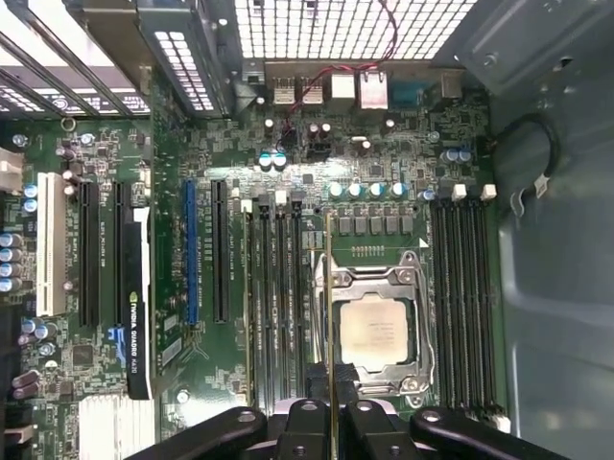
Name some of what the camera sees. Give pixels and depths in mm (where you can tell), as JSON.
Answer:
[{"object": "memory stick", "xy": [331, 307]}, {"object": "processor socket", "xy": [376, 331], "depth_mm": 241}]

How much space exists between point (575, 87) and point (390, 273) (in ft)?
0.464

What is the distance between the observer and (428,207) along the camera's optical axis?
257mm

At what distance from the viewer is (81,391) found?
0.764ft

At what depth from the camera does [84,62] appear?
7.05 inches

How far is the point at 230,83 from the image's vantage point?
0.765ft

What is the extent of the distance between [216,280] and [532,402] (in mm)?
210

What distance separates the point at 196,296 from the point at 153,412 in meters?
0.073

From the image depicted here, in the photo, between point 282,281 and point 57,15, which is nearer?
point 57,15

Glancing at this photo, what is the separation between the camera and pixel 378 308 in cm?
24.3

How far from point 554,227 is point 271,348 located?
18.2 cm

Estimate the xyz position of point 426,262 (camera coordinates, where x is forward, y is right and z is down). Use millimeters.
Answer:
(254, 80, 18)

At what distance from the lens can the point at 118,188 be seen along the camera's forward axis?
9.30 inches

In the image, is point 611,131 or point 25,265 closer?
point 611,131

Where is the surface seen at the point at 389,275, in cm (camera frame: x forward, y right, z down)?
(24.9, 5.5, 2.7)

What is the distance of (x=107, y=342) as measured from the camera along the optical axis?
0.236 meters

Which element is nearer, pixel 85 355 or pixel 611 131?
pixel 611 131

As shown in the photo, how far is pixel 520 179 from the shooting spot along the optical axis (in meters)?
0.235
